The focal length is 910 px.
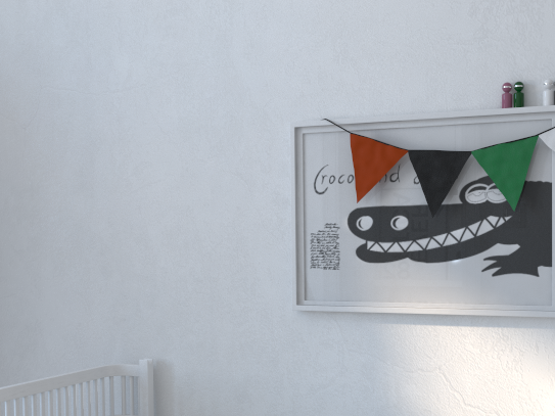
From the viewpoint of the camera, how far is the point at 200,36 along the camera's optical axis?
2543mm

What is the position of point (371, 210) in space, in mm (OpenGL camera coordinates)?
(238, -5, -2283)

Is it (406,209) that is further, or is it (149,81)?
(149,81)

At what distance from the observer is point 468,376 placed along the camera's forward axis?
2183mm

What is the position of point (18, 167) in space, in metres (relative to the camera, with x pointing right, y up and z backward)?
(-0.78, 0.12, -2.82)

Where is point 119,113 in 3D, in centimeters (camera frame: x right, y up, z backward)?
(-45, 27, -266)

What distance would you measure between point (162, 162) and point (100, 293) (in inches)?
17.2

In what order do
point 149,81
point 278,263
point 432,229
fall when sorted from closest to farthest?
point 432,229 → point 278,263 → point 149,81

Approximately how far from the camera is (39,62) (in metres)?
2.79

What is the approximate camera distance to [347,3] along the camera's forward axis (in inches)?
92.6

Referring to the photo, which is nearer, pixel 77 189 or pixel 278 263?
pixel 278 263

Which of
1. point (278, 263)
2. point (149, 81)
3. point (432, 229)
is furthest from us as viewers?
point (149, 81)

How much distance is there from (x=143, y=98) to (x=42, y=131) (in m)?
0.37

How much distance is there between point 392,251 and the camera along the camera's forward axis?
225cm

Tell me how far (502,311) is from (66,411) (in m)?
1.17

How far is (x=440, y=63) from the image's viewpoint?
88.1 inches

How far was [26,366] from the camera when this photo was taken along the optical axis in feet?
9.18

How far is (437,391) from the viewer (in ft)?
7.27

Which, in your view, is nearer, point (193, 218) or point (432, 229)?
point (432, 229)

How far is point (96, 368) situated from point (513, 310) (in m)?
1.16

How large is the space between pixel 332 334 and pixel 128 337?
0.64m

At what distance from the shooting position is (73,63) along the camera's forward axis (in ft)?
8.98

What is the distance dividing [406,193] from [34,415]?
1.09m
